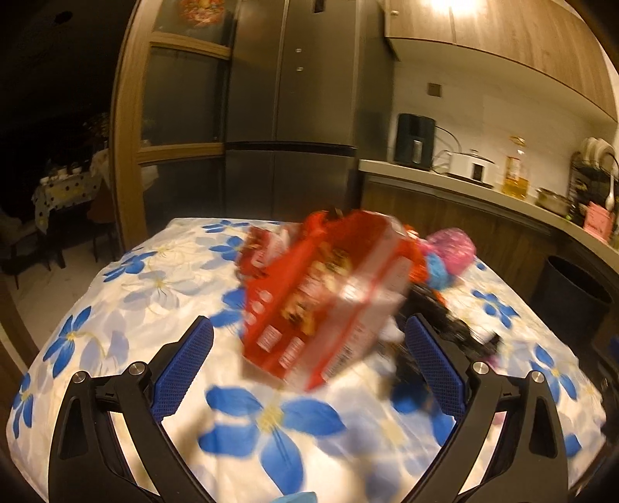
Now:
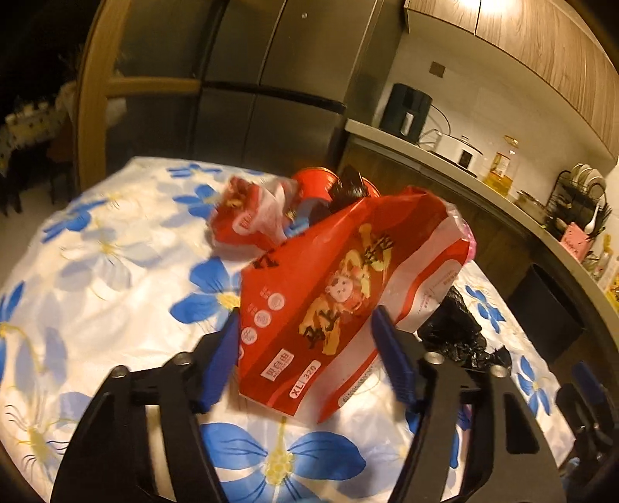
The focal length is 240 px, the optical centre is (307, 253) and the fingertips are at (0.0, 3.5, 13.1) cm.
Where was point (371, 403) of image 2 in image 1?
[357, 383]
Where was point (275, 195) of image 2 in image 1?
[280, 235]
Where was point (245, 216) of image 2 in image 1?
[260, 254]
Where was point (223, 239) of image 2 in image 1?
[246, 272]
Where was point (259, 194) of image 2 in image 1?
[268, 237]
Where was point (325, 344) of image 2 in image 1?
[303, 326]
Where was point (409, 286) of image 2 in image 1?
[368, 282]
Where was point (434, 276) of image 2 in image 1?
[390, 273]
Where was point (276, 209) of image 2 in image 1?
[281, 246]
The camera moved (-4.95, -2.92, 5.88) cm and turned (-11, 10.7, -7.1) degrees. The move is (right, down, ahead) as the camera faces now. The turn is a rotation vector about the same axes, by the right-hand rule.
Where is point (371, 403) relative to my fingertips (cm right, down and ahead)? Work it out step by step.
In image 1: (357, 383)
Lens distortion: too large to triangulate
Depth ≈ 13.6 cm
Right of the camera ≈ 4.4 cm
Down from the camera ≈ 10.3 cm
From the fingertips = (right, down, depth) - fingertips = (4.4, 10.3, 13.6) - (0.0, 3.5, 13.1) = (4.4, 6.8, 0.5) cm
Would the fingertips close on that exact spot? no
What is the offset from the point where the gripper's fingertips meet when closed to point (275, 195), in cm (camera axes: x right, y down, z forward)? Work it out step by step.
In image 1: (280, 235)
Lens distortion: small
With the camera's turn undone = (280, 235) rotated by (11, -10.7, 7.1) degrees = (237, 179)
Disparity in x = 237 - 275 = -38 px
Pixels from centre = 237 - 307 = -70 px
Depth = (focal length · move right - pixels from centre · move ahead) / disparity = (240 · (-4.95) - (-70) · 5.88) / (-38) = (-1188 - (-411.6)) / (-38) = -776.4 / (-38) = 20.4 cm
Right of the camera ≈ -2.8 cm
Down from the camera ≈ -5.1 cm
From the fingertips = (right, down, depth) - fingertips = (-2.8, -5.1, 20.4) - (0.0, 3.5, 13.1) = (-2.8, -8.6, 7.3) cm
Would the fingertips close on that exact spot? no
